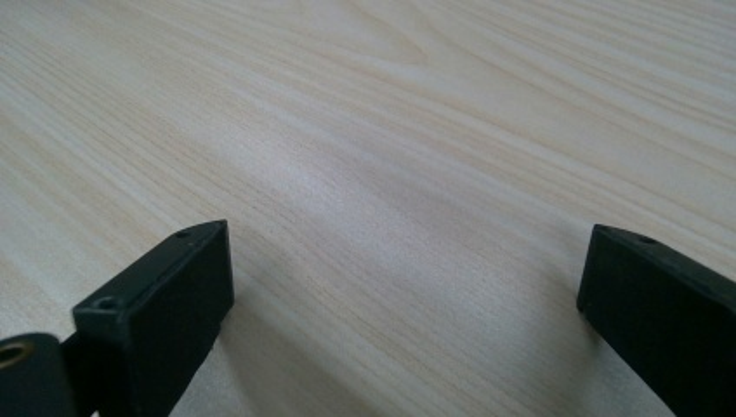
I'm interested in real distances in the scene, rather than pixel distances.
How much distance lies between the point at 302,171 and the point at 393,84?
0.047m

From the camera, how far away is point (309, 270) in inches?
4.11

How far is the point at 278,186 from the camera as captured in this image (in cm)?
11.6

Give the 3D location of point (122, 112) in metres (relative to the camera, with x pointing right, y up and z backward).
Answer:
(-0.084, 0.033, -0.128)

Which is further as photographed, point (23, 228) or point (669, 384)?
point (23, 228)

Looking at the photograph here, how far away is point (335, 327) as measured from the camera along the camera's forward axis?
0.098 meters

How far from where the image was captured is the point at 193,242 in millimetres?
70

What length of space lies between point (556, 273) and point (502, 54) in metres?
0.085

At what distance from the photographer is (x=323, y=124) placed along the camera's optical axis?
127 mm

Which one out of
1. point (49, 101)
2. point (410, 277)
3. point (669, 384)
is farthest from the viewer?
point (49, 101)

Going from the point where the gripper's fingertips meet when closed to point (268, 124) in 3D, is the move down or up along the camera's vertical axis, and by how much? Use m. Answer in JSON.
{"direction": "up", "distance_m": 0.035}

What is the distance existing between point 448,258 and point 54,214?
116mm

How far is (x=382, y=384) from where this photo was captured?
0.301 ft

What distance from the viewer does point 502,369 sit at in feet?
0.307

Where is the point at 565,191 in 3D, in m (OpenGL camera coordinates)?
(0.061, 0.005, -0.116)

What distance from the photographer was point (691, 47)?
144 millimetres

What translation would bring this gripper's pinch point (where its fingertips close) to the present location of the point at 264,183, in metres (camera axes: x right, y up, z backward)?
(-0.040, 0.014, -0.004)

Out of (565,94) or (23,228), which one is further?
(565,94)

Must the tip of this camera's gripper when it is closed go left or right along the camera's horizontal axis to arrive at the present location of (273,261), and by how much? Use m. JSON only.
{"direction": "left", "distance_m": 0.035}

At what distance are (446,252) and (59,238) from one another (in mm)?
111

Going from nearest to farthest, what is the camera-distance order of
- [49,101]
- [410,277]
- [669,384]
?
[669,384] < [410,277] < [49,101]

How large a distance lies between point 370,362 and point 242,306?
3.7 centimetres

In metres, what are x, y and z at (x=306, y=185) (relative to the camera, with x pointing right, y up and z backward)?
(-0.019, 0.007, -0.116)

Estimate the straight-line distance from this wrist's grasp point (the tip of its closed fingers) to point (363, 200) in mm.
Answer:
13

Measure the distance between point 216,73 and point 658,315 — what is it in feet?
0.474

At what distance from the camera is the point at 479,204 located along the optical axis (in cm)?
11.4
